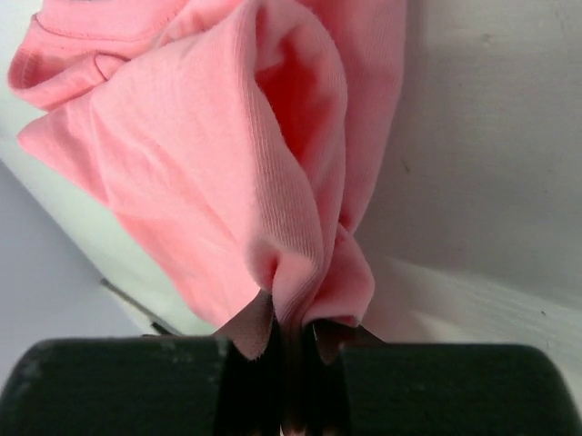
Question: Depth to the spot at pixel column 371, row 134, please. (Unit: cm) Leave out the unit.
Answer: 10.0

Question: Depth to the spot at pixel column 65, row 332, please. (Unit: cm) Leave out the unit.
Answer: 76.1

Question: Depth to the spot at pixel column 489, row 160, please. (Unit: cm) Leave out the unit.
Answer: 9.0

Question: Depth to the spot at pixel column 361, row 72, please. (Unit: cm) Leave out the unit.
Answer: 9.0

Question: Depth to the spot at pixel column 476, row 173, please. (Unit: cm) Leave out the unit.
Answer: 9.4

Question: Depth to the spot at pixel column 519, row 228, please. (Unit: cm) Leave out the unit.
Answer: 9.7

